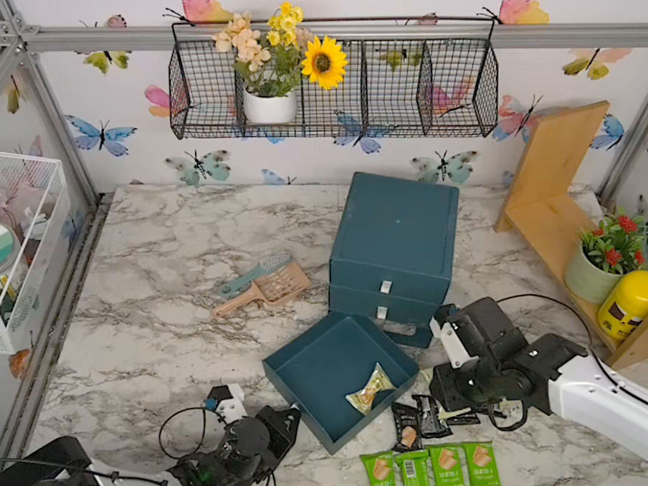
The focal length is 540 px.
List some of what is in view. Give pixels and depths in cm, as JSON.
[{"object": "teal bottom drawer", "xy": [320, 372], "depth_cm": 95.0}, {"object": "small wooden dustpan brush", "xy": [277, 281], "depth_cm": 108.2}, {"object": "yellow canister", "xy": [634, 297], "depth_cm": 84.3}, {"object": "green pot red flowers", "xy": [614, 247], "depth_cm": 88.3}, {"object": "wooden zigzag shelf", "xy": [540, 216], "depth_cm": 110.4}, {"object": "teal drawer cabinet", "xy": [391, 254], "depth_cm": 83.9}]
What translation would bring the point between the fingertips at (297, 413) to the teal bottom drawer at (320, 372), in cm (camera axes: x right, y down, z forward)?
3.8, -5.3, 6.7
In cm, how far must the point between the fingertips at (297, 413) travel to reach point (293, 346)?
11.2
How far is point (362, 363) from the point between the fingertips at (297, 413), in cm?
14.9
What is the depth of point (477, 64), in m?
0.97
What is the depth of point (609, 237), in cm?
88.8
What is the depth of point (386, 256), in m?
0.84
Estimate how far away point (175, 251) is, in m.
1.13
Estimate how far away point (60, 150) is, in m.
1.12
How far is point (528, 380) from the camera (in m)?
0.60
